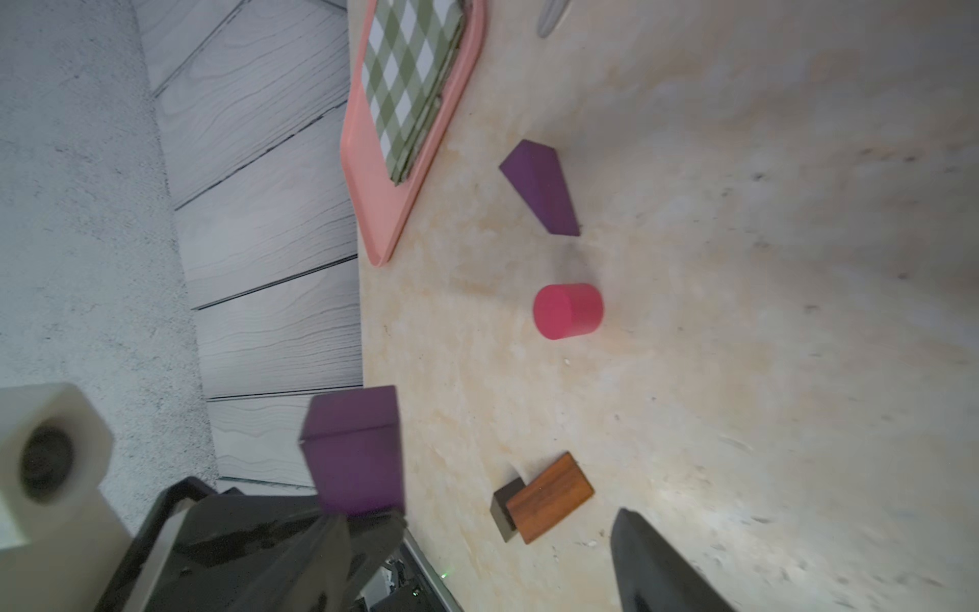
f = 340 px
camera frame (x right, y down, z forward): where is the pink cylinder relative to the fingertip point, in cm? (4.6, -5.8, 9.1)
